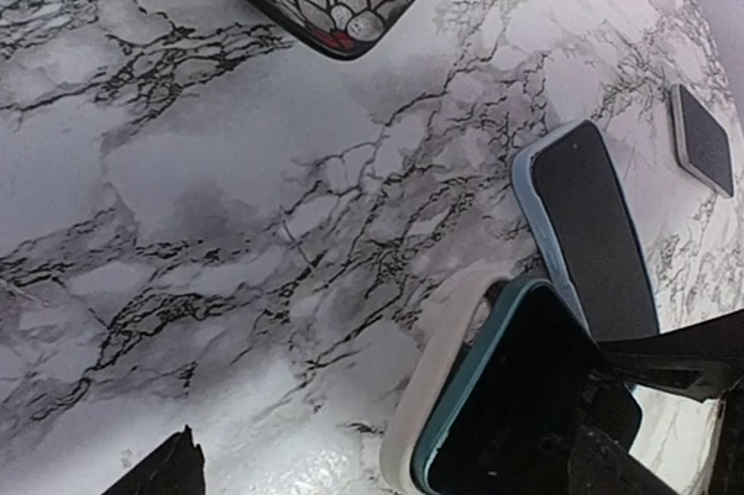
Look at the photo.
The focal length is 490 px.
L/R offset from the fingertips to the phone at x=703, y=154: right: 27 cm
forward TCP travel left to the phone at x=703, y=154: 28 cm
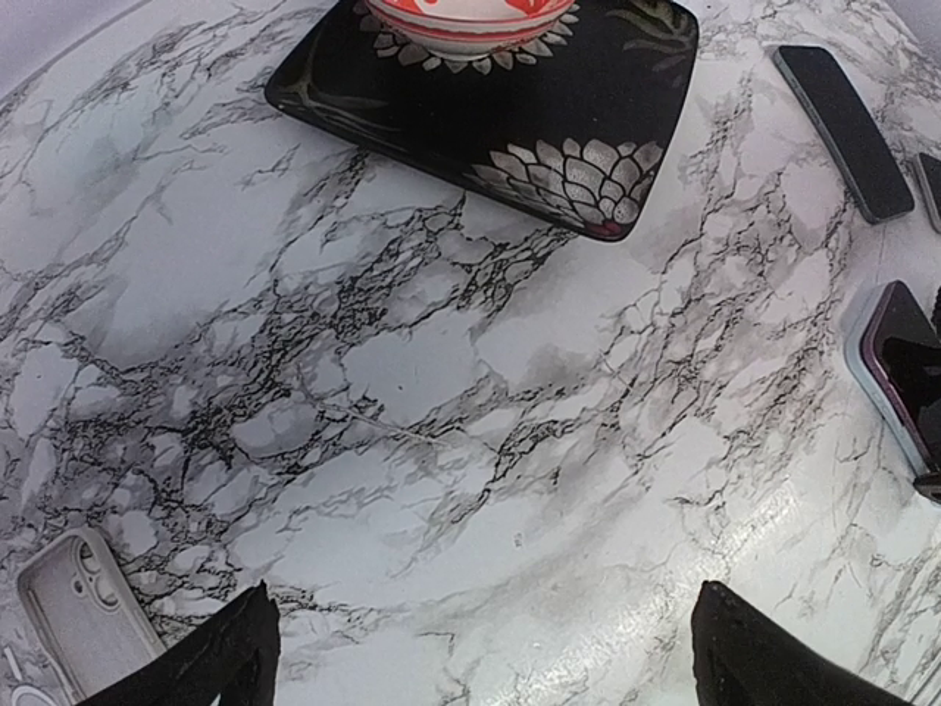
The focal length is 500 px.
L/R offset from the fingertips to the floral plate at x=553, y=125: right: 4 cm
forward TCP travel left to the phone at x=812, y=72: 27 cm
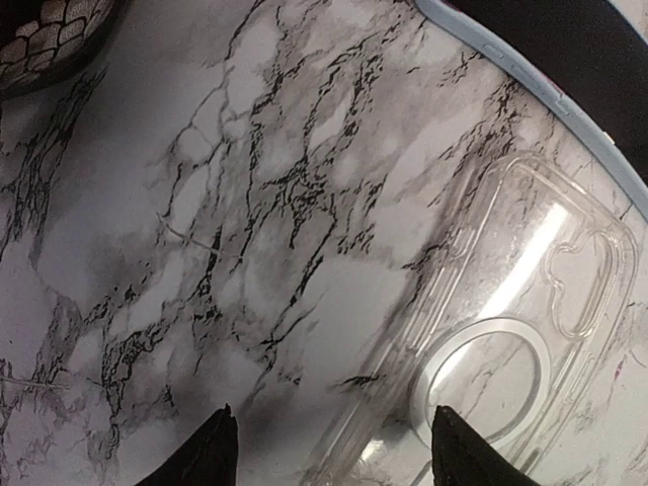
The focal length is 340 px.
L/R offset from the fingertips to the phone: right: 9 cm
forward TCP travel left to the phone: 5 cm
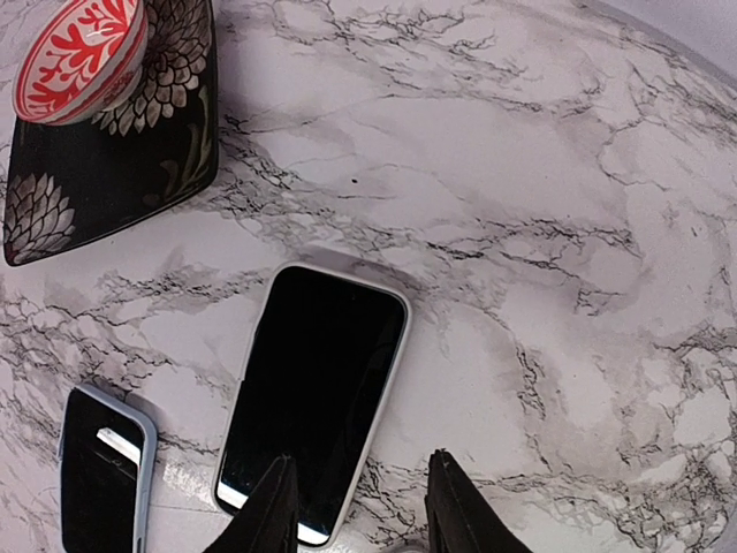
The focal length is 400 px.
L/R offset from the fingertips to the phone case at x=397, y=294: right: 2 cm
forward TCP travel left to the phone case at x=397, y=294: 11 cm
